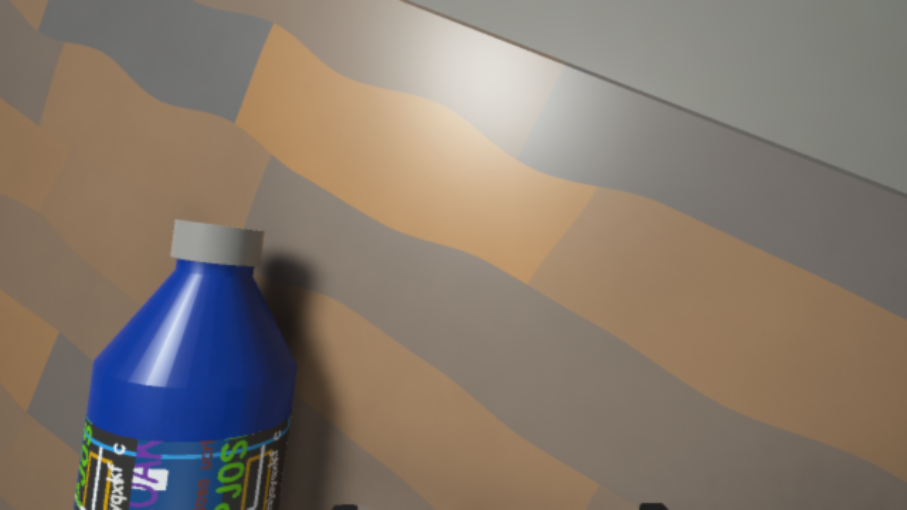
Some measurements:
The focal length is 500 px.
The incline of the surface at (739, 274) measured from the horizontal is 0 degrees.
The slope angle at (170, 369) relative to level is 40 degrees.
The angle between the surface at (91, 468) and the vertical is 76 degrees.
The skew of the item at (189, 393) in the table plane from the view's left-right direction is 82 degrees.
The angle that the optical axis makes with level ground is 72 degrees.
